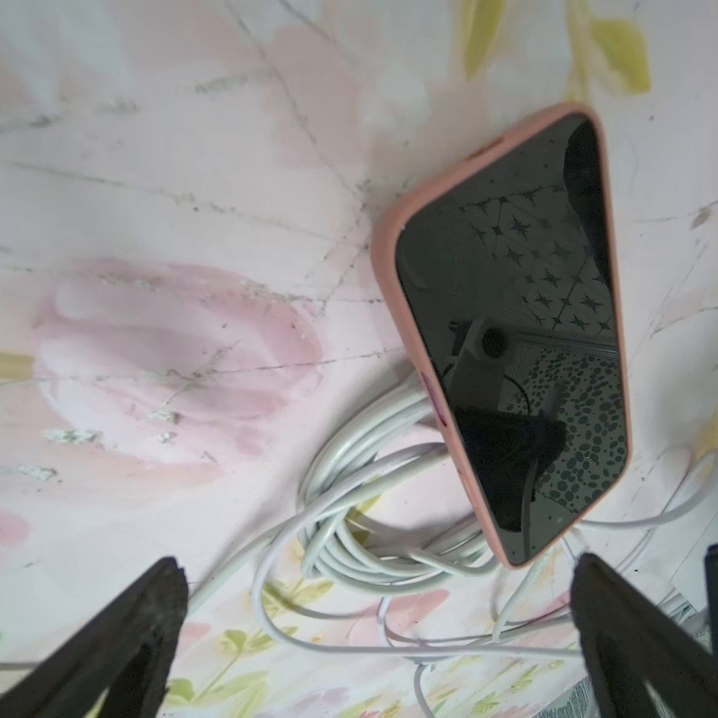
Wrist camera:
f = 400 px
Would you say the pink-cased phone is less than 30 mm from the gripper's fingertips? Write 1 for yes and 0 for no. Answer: 0
